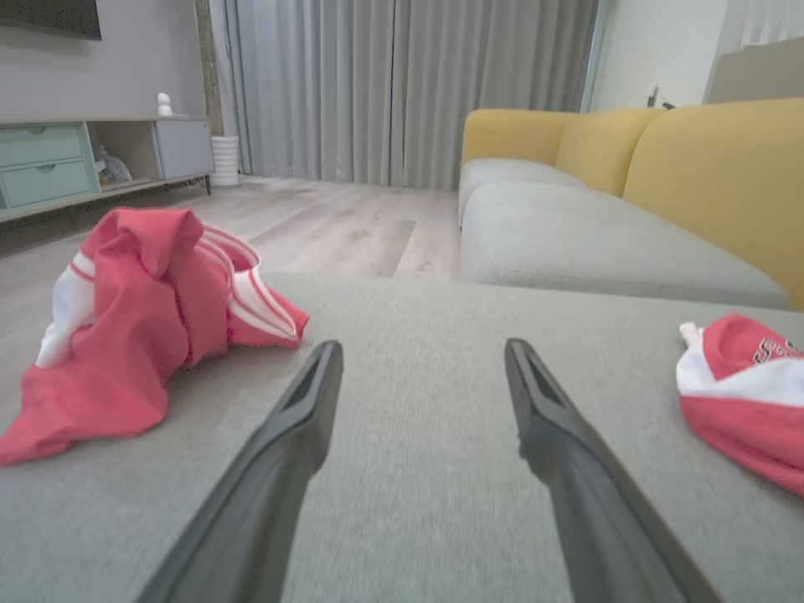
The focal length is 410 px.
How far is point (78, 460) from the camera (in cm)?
23.1
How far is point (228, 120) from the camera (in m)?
3.59
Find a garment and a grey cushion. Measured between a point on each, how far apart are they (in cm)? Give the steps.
Garment: at (162, 296), depth ~ 23.5 cm
Grey cushion: at (553, 237), depth ~ 81.8 cm
Gap across the image ~ 44.1 cm
Depth gap = 81.8 - 23.5 = 58.3 cm
Total distance = sqrt(gap across the image**2 + depth gap**2) = sqrt(44.1**2 + 58.3**2) = 73.1 cm
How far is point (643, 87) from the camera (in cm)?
218.2
